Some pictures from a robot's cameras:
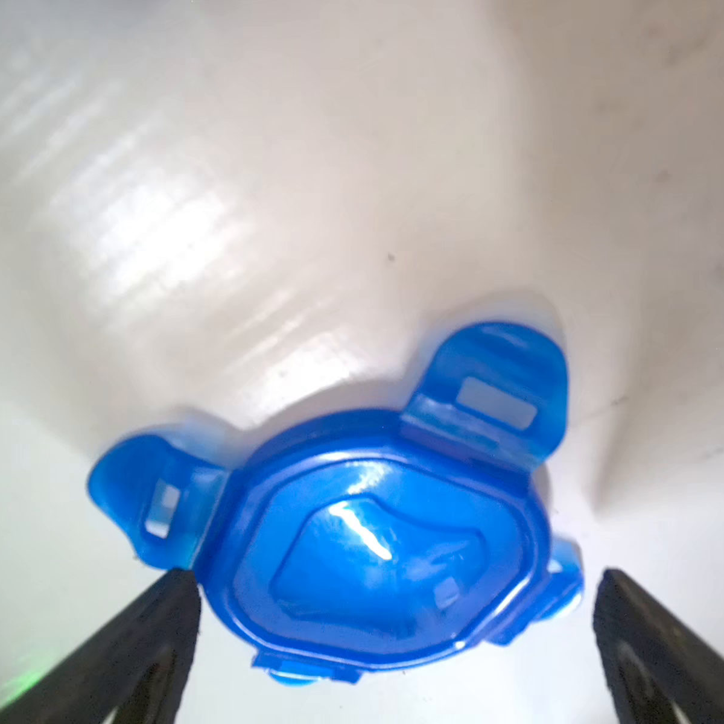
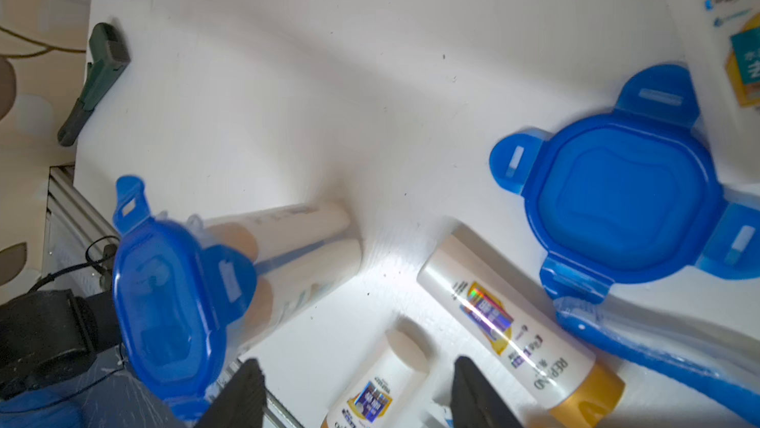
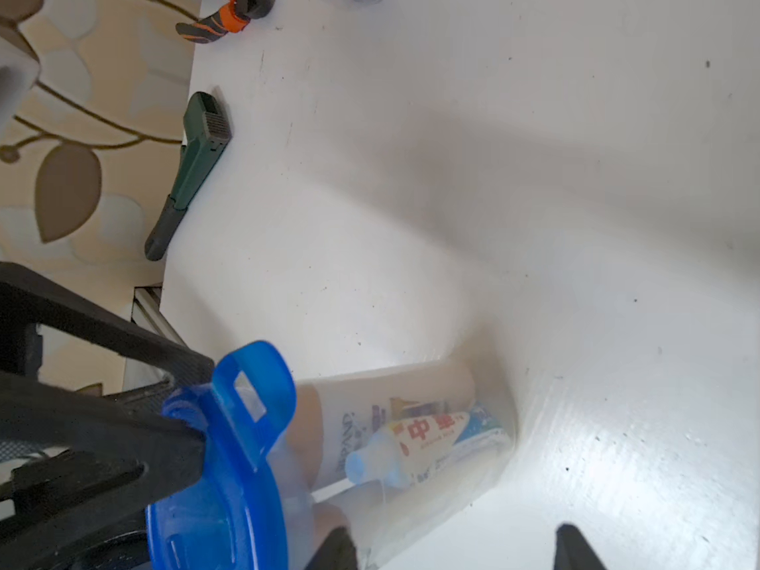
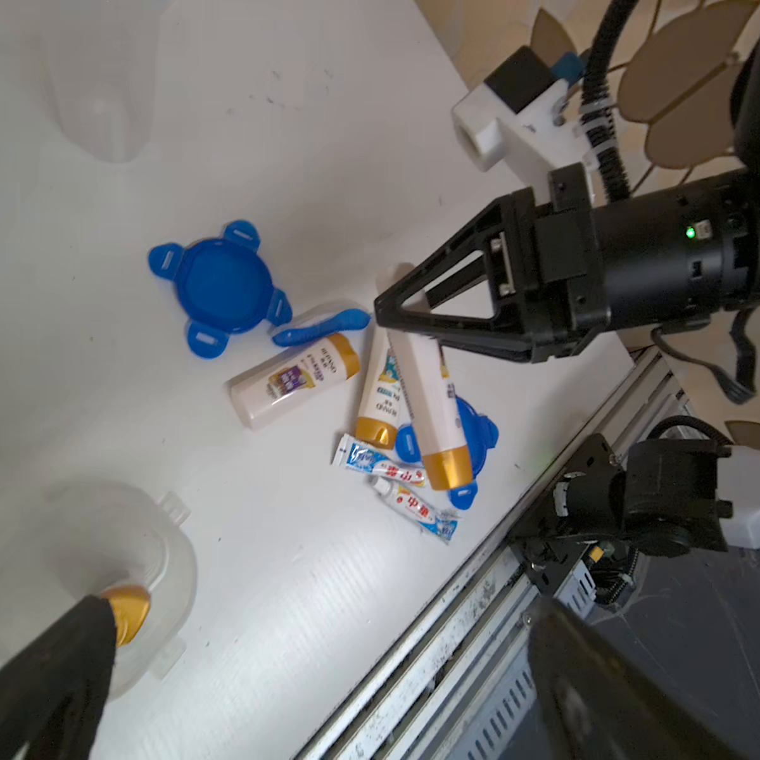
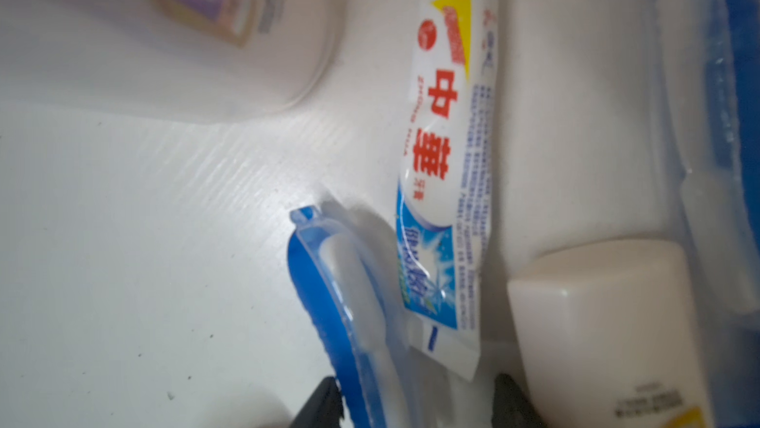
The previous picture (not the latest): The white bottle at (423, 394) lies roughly 17 cm from the fingertips.
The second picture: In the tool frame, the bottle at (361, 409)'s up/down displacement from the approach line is 17 cm down.
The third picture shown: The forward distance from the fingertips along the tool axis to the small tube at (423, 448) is 8 cm.
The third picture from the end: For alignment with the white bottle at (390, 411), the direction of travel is left.
